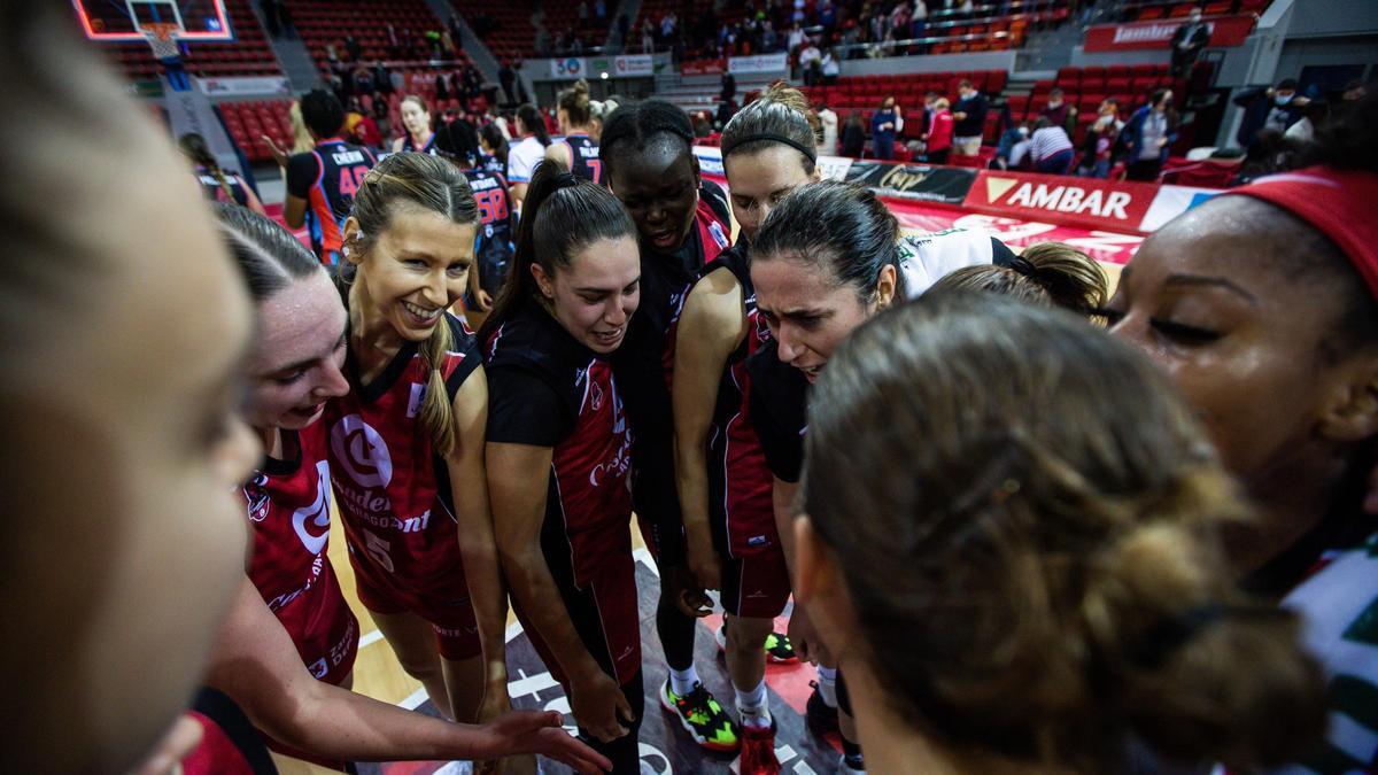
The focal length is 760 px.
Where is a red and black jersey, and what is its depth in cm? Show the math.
Location: (657, 363)
Edges: (652, 548), (704, 180)
Span in pixels = sqrt((704 - 652)^2 + (548 - 180)^2) = 372 px
True span ≈ 81.4 cm
Depth = focal length * true span / span in pixels = 760 * 81.4 / 372 = 166.3 cm
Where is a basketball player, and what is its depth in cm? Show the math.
Location: (726, 423)
Edges: (743, 769), (753, 102)
Span in pixels = sqrt((753 - 743)^2 + (769 - 102)^2) = 667 px
True span ≈ 141.1 cm
Depth = focal length * true span / span in pixels = 760 * 141.1 / 667 = 160.8 cm
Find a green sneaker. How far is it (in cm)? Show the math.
Location: (702, 718)
Edges: (662, 684), (738, 746)
Span in pixels = sqrt((738 - 662)^2 + (746 - 684)^2) = 98 px
True span ≈ 23.4 cm
Depth = focal length * true span / span in pixels = 760 * 23.4 / 98 = 181.5 cm
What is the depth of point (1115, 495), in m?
0.600
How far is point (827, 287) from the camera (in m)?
1.256
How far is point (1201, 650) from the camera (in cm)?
57.1
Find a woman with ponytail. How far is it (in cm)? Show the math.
Location: (567, 452)
Edges: (547, 163), (613, 770)
Span in pixels = sqrt((613 - 547)^2 + (770 - 163)^2) = 611 px
True span ≈ 113.0 cm
Depth = focal length * true span / span in pixels = 760 * 113.0 / 611 = 140.6 cm
